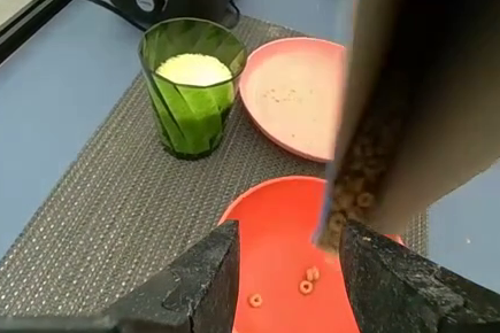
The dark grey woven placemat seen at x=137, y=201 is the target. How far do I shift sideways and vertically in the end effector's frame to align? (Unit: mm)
Move 127 mm to the left and 89 mm down.

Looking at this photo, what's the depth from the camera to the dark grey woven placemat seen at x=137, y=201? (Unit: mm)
Around 341 mm.

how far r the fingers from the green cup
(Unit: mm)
220 mm.

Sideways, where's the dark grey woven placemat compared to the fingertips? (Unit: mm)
Probably 127 mm to the left.

